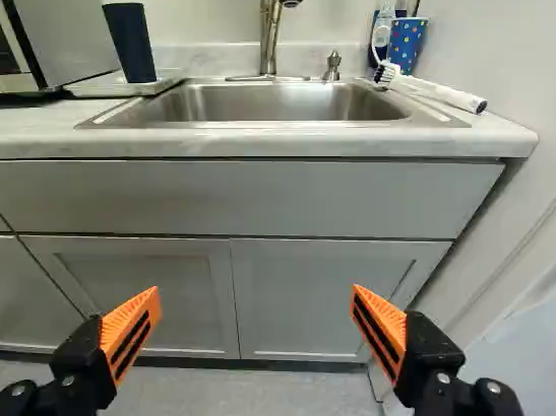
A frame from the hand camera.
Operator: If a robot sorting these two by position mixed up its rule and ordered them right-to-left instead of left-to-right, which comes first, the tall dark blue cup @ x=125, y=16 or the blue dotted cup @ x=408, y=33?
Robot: the blue dotted cup
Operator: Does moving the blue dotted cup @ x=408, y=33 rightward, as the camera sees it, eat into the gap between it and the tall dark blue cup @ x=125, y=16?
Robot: no
